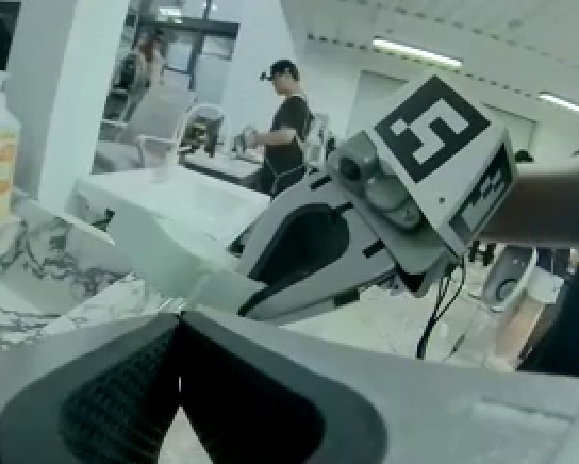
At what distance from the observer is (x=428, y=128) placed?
185 millimetres

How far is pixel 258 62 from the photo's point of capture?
16.569 feet

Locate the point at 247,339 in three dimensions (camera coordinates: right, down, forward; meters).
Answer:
(-0.011, 0.033, 0.099)

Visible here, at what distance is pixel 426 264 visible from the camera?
0.196 meters

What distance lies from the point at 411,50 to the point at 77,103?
485.9 cm

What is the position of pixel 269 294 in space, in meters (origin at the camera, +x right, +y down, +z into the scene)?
(-0.012, 0.041, 0.218)

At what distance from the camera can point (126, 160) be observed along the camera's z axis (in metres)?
1.472

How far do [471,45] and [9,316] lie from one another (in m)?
5.131

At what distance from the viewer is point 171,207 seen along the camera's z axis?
95.9cm

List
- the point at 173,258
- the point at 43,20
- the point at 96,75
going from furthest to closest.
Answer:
the point at 96,75
the point at 43,20
the point at 173,258

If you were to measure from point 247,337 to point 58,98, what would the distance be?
2.672 feet

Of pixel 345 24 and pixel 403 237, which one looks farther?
pixel 345 24

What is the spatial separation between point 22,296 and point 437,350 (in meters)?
2.538

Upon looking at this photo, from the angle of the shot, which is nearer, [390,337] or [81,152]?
[81,152]

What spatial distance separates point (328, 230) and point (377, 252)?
0.131ft

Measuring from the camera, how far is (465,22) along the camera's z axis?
10.508 ft

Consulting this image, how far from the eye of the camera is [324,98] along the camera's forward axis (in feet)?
17.382

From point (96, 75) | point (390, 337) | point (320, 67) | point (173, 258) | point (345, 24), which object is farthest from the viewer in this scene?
point (320, 67)

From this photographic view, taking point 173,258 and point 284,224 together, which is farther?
point 284,224

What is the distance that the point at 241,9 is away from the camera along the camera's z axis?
4.826m

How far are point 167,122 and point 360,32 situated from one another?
3.864m

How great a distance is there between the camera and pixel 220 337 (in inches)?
3.88

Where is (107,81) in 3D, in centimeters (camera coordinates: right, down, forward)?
(-51.6, -42.8, 75.5)
